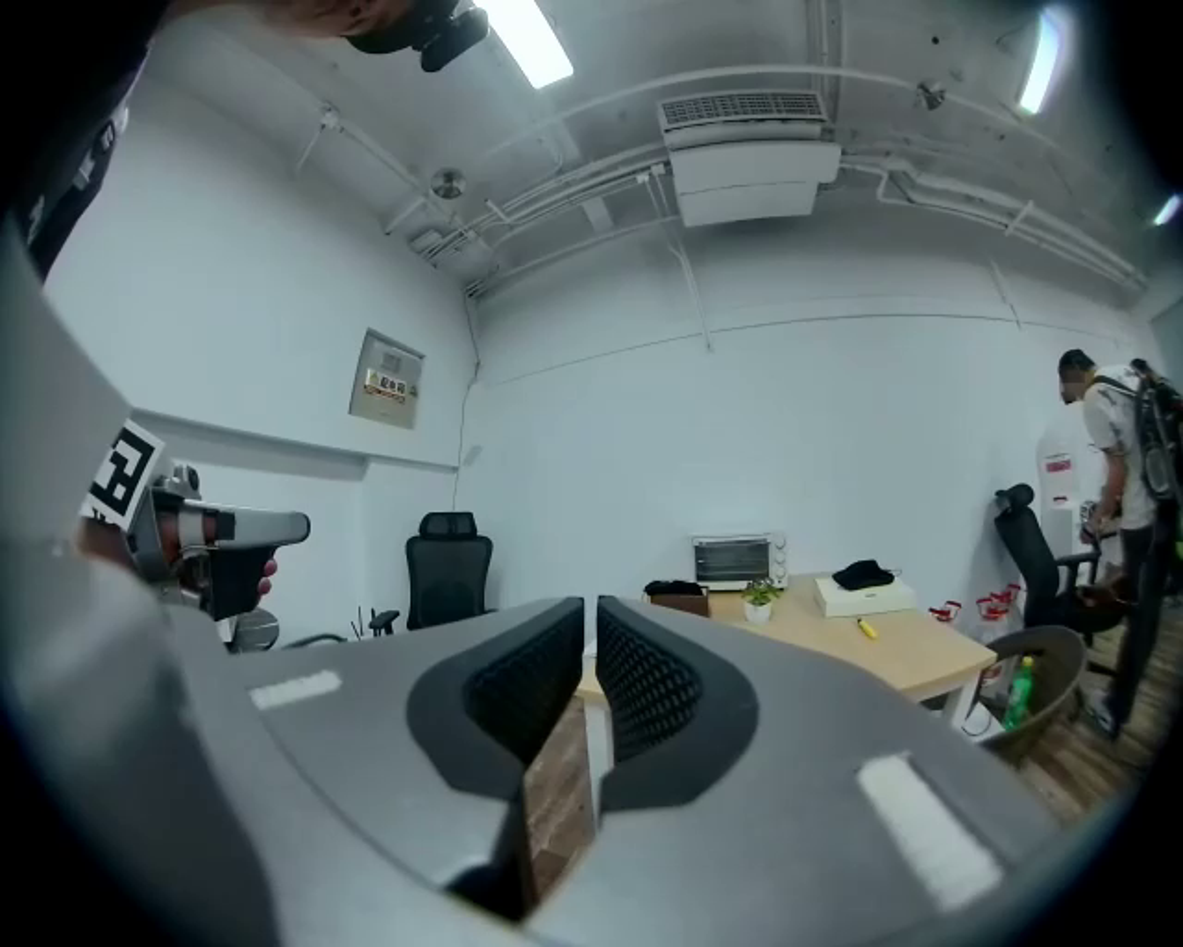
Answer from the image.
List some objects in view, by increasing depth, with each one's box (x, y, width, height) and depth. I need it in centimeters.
potted green plant: [741, 579, 41, 44]; 75.7 cm
brown box: [649, 596, 61, 22]; 82.9 cm
white toaster oven: [691, 533, 96, 57]; 108.2 cm
black office chair: [407, 512, 87, 119]; 146.5 cm

